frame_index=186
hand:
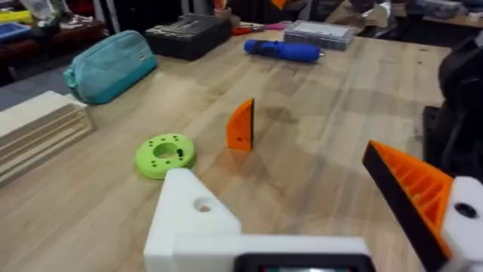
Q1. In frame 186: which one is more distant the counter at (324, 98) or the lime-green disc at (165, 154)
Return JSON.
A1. {"value": "counter"}

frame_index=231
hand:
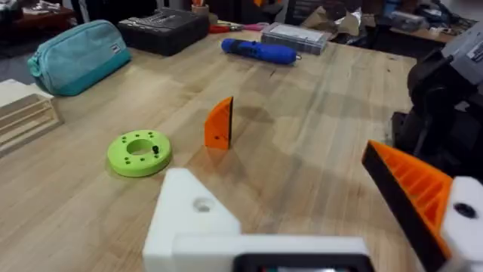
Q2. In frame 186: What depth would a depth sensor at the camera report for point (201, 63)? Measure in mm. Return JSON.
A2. {"value_mm": 730}

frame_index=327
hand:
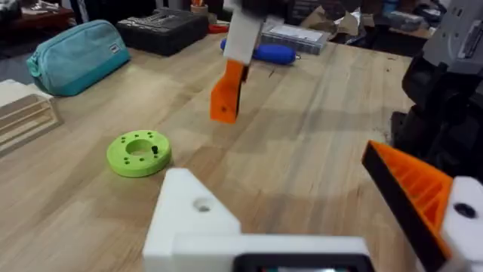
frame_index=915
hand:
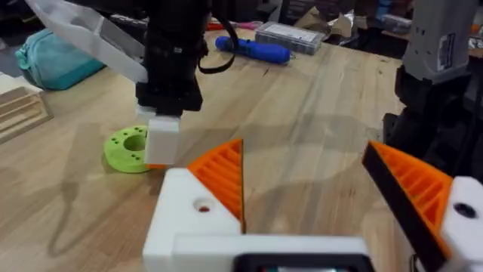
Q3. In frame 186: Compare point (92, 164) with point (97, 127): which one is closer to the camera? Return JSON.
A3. {"value": "point (92, 164)"}

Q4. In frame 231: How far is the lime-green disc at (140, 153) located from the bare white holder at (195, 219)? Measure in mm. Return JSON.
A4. {"value_mm": 303}

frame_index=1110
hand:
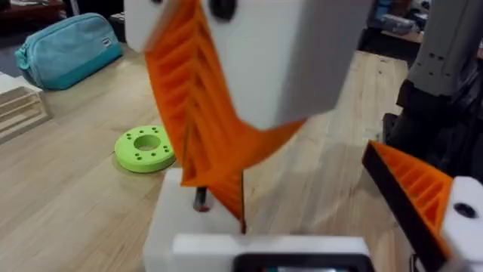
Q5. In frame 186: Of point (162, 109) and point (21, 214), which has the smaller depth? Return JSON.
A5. {"value": "point (21, 214)"}

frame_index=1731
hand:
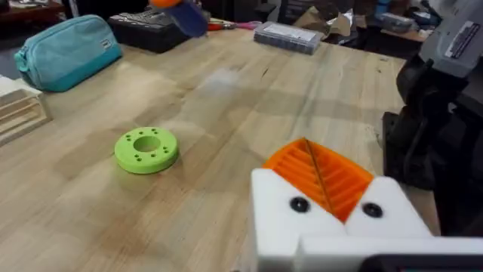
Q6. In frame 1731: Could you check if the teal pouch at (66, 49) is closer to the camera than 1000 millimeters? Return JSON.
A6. {"value": true}

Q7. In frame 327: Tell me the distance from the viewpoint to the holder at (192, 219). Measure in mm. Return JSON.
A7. {"value_mm": 115}

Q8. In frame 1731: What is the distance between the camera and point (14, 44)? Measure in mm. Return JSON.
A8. {"value_mm": 1330}

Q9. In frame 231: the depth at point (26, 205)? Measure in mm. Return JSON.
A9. {"value_mm": 334}

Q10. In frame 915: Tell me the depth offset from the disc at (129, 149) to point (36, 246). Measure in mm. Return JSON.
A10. {"value_mm": -124}

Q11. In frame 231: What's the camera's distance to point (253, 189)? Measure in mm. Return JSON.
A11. {"value_mm": 378}

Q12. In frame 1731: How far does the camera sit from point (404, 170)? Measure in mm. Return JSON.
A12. {"value_mm": 409}

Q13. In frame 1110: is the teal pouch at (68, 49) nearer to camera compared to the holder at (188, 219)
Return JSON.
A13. {"value": false}

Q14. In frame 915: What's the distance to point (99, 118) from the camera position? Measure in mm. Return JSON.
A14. {"value_mm": 468}

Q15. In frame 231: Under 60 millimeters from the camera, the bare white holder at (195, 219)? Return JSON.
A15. {"value": false}

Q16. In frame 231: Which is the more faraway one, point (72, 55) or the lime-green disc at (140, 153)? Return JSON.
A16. {"value": "point (72, 55)"}

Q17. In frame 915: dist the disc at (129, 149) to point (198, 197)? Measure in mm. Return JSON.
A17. {"value_mm": 293}

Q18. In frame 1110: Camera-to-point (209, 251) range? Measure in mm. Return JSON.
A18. {"value_mm": 86}

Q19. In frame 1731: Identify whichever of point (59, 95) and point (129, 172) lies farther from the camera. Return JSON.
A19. {"value": "point (59, 95)"}

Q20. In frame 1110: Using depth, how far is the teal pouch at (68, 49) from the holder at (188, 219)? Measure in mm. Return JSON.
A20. {"value_mm": 536}

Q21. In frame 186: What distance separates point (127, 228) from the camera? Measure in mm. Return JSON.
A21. {"value_mm": 334}

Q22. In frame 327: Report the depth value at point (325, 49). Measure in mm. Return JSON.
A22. {"value_mm": 848}

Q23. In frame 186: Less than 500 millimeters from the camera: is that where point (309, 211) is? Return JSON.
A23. {"value": true}

